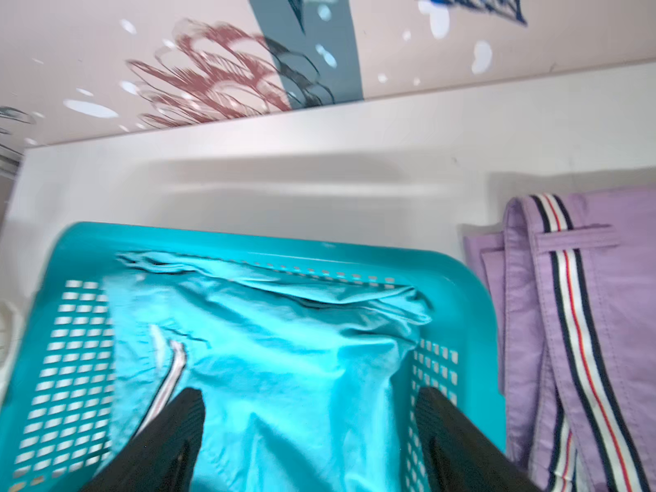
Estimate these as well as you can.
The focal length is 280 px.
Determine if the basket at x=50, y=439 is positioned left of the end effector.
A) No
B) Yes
B) Yes
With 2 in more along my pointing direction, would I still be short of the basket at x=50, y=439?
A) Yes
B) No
A) Yes
